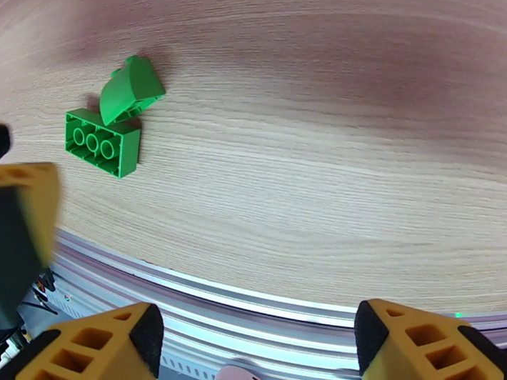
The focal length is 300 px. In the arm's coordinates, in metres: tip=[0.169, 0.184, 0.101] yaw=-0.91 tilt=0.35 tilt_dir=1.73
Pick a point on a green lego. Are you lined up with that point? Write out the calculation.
Green lego: at (111, 146)
Going straight down, the gripper lands at: (308, 205)
Offset right in the image ~ -0.131 m
Offset up in the image ~ 0.032 m
Image right, in the arm's axes = (cos(yaw), sin(yaw)) = (cos(-0.91), sin(-0.91)) = (0.614, -0.790)
Image up, in the arm's axes = (-sin(yaw), cos(yaw)) = (0.790, 0.614)
Move = offset right * image right + offset up * image up = -0.131 * (0.614, -0.790) + 0.032 * (0.790, 0.614) = (-0.055, 0.123) m
Target = tip + move = (0.169, 0.184) + (-0.055, 0.123) = (0.114, 0.307) m
Distance to move = sqrt((-0.055)**2 + 0.123**2) = 0.135 m
Lined up (within 0.02 m)? 0.135 >= 0.02, so no
